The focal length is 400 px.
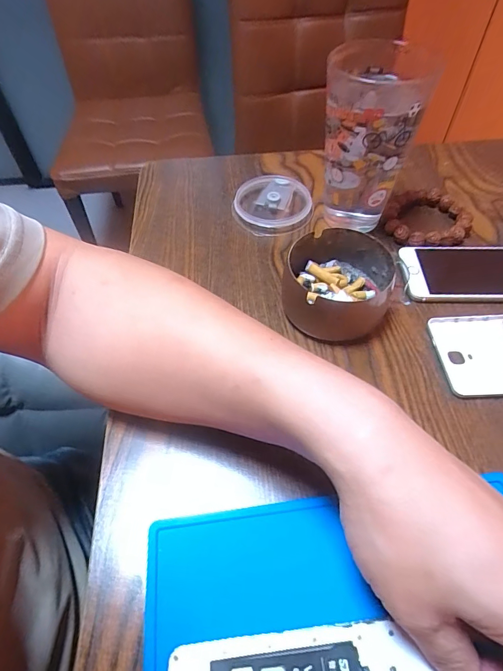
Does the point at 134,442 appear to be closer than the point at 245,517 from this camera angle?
No

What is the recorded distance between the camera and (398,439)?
175 millimetres

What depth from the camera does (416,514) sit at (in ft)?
0.526

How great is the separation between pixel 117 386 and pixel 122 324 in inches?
1.53

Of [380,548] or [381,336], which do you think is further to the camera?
[381,336]

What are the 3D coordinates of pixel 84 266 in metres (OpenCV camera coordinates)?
(-0.107, -0.044, 0.254)

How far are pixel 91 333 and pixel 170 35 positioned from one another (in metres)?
1.276

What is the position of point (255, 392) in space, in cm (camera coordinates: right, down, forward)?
(0.2, 2.9, 20.2)

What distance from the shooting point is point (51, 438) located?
535 mm

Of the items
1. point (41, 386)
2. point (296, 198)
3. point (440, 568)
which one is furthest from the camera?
point (41, 386)

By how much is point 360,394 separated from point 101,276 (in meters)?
0.170

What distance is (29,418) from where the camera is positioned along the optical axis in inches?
20.67

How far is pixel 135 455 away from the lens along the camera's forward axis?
10.69 inches

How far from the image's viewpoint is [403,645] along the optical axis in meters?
0.200

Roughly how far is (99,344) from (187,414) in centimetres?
6.8

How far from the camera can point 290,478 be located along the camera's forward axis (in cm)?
25.8

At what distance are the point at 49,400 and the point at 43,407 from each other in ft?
0.043

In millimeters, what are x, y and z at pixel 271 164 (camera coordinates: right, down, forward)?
(24, -209, 487)

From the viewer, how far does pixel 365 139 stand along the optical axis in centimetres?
31.5

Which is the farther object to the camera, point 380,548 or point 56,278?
point 56,278

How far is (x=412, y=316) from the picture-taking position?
0.339m

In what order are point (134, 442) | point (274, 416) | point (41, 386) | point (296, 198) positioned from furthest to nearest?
point (41, 386), point (296, 198), point (134, 442), point (274, 416)

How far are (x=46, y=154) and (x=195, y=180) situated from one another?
1471 millimetres
